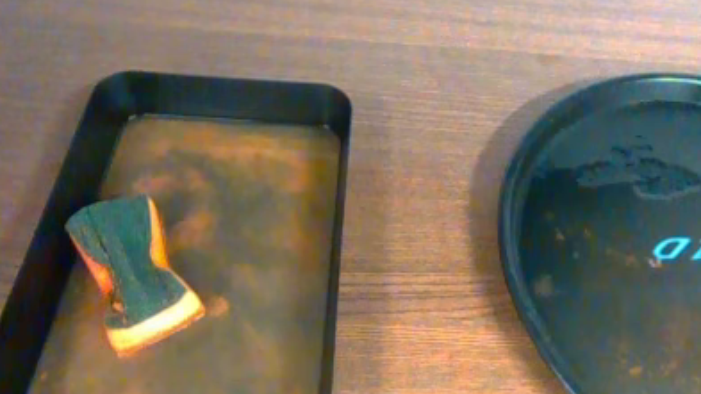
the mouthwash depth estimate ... No mouthwash in this image
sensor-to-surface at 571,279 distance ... 15.5 inches
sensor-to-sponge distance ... 14.2 inches
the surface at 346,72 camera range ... 20.4 inches
